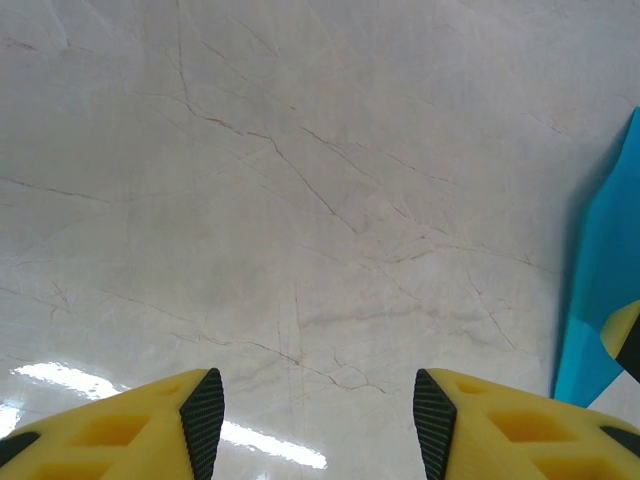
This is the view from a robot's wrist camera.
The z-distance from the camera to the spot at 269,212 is 17 centimeters.
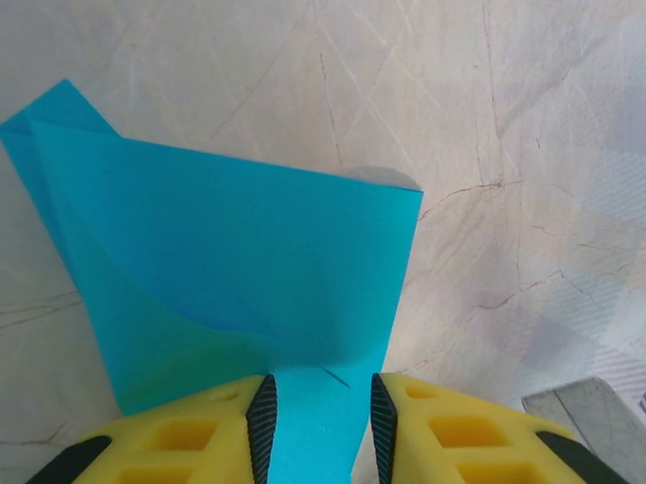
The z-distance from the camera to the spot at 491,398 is 18 centimeters.
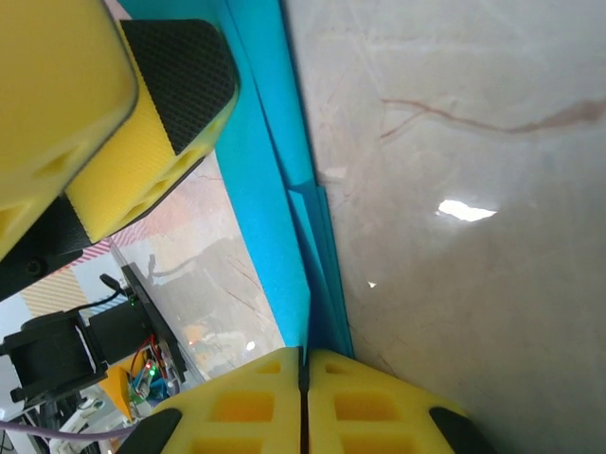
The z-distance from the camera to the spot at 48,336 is 38 centimeters.
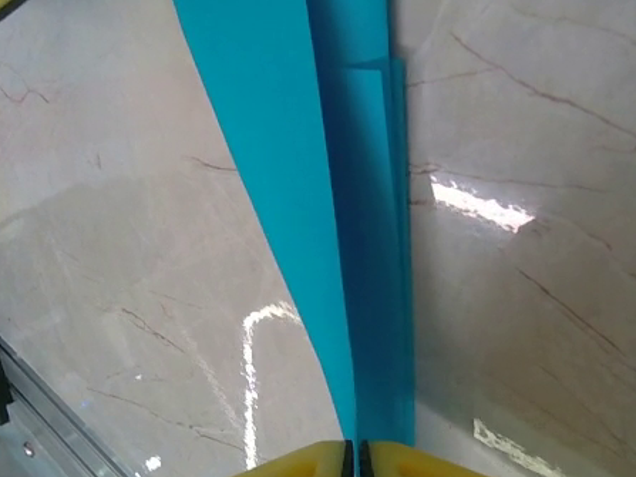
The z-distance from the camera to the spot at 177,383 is 17 centimeters.
